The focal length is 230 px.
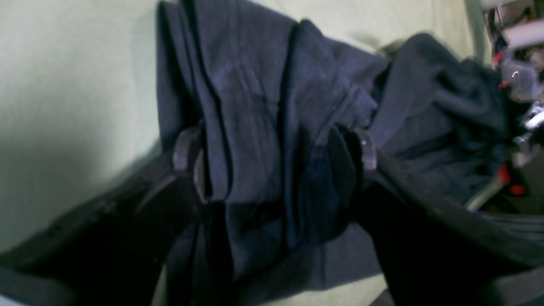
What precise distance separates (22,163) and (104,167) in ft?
0.076

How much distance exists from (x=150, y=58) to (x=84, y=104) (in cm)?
3.1

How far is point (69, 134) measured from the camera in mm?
84

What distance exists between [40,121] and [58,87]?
14 millimetres

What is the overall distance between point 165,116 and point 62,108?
0.035 m

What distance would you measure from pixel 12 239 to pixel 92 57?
6.9cm

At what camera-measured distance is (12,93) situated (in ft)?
0.251

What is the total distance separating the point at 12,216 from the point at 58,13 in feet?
0.244

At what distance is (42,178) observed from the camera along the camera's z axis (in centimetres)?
8.0

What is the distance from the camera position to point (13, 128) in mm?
76

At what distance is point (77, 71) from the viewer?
0.086 metres

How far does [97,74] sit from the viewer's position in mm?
90

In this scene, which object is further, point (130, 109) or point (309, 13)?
point (309, 13)

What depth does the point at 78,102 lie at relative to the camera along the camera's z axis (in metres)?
0.086

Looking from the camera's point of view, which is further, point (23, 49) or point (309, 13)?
point (309, 13)

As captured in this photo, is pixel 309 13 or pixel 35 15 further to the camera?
pixel 309 13

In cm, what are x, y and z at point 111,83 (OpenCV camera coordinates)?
(-6.7, -2.9, 9.2)

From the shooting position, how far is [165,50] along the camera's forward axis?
9.8cm

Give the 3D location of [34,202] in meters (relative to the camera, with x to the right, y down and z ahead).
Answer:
(-0.084, 0.016, 0.078)

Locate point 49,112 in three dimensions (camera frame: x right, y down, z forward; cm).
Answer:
(-8.2, -1.5, 8.2)

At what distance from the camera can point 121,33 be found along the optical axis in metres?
0.094
